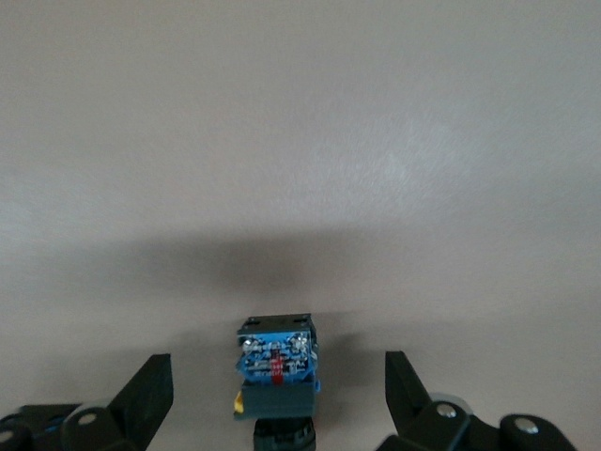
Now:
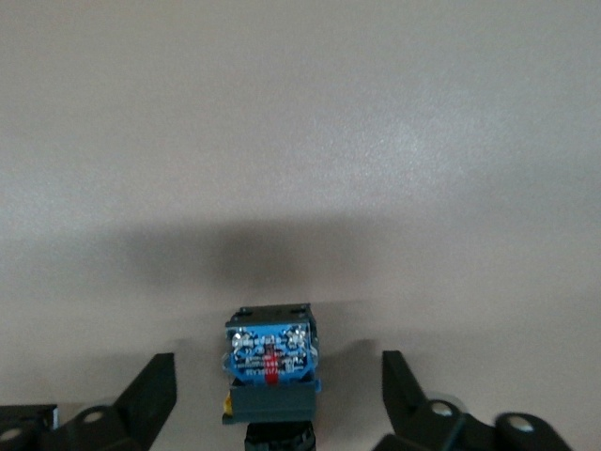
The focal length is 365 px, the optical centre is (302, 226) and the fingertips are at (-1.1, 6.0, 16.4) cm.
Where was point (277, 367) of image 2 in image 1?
[282, 370]
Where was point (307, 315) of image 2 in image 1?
[308, 324]
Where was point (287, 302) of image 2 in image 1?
[291, 311]
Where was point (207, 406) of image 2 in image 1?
[220, 403]
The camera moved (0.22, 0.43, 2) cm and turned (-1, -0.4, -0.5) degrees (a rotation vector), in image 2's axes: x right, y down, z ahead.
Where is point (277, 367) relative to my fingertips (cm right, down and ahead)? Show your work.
Match in image 1: (282, 370)
Lens distortion: small
Without the rotation = (282, 370) rotated by (1, 0.4, 0.5) degrees = (283, 362)
Disparity in x = 283 - 277 = 6 px, too small to triangulate
Depth ~ 13.9 cm
Right of the camera = (x - centre x) * depth / focal length = (277 - 302) * 13.9 / 365 = -1.0 cm
Down from the camera = (y - centre y) * depth / focal length = (367 - 226) * 13.9 / 365 = 5.4 cm
Offset = (right, down, depth) - fingertips = (-1.0, 5.4, 13.9) - (-1.1, 6.0, 16.4) = (0.1, -0.6, -2.5) cm
Would the fingertips close on that exact spot? yes
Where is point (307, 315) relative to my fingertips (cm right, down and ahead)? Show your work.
Match in image 1: (308, 324)
Lens distortion: small
Without the rotation = (308, 324) rotated by (1, 0.4, 0.5) degrees = (310, 317)
Disparity in x = 310 - 307 = 3 px, too small to triangulate
Depth ~ 14.9 cm
Right of the camera = (x - centre x) * depth / focal length = (307 - 302) * 14.9 / 365 = 0.2 cm
Down from the camera = (y - centre y) * depth / focal length = (315 - 226) * 14.9 / 365 = 3.6 cm
Offset = (right, down, depth) - fingertips = (0.2, 3.6, 14.9) - (-1.1, 6.0, 16.4) = (1.3, -2.4, -1.5) cm
Would the fingertips close on that exact spot? no
